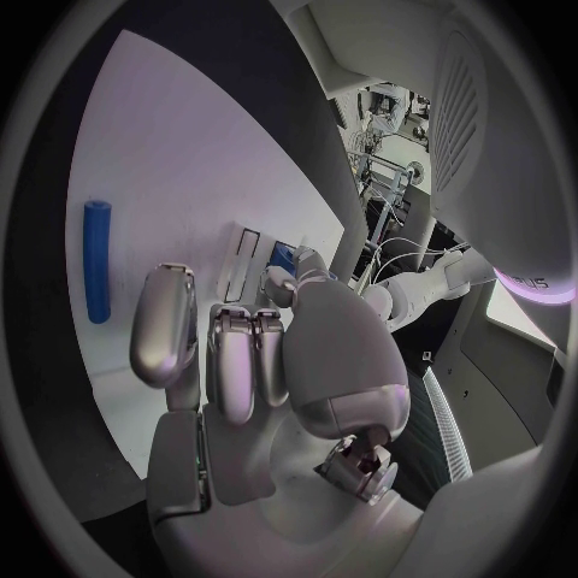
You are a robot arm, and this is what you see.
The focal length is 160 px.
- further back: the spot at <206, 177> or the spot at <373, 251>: spot at <373, 251>
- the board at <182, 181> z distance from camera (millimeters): 77
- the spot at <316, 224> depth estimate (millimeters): 226
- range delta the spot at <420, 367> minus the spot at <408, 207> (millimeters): 770
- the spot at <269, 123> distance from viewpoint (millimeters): 104
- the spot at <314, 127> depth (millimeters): 145
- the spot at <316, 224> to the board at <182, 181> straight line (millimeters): 184
